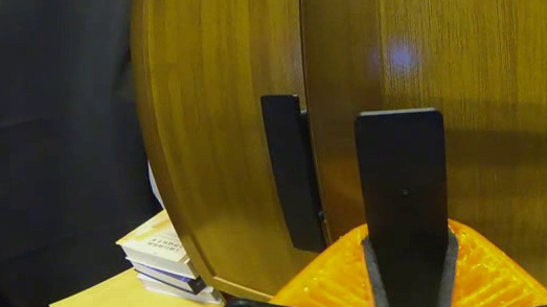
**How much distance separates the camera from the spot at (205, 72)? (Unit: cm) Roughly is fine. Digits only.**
30

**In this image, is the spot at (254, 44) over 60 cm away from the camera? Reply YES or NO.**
NO

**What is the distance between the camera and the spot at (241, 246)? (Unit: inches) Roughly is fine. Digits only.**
15

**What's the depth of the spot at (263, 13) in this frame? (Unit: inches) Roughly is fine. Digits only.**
10

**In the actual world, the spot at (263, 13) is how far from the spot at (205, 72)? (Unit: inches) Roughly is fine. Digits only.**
3

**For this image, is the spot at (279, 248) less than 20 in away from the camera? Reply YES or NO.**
YES

